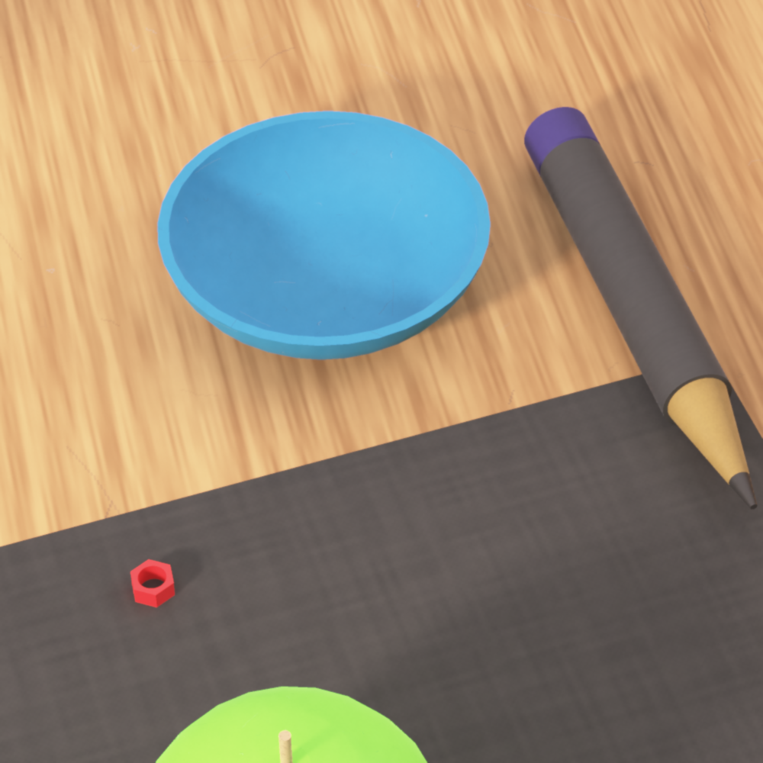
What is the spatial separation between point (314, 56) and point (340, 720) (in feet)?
0.923

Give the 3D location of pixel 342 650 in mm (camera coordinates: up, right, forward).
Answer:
(-64, -9, 638)

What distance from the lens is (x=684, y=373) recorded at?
0.672 meters

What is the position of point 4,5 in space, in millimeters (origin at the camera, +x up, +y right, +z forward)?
(112, -112, 798)

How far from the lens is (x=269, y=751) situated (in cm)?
54.5

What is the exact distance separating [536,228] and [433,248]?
0.033m

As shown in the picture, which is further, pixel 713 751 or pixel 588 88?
pixel 588 88

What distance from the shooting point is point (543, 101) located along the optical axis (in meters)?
0.768

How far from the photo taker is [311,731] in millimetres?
549

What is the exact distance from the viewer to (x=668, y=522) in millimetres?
663

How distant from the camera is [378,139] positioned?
28.71 inches

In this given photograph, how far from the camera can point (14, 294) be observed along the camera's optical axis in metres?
0.718

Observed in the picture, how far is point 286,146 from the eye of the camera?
731 millimetres

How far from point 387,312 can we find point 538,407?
0.050 meters

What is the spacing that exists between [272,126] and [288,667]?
0.542ft

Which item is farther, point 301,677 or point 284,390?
point 284,390

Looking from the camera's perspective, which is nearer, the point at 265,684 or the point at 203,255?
the point at 265,684
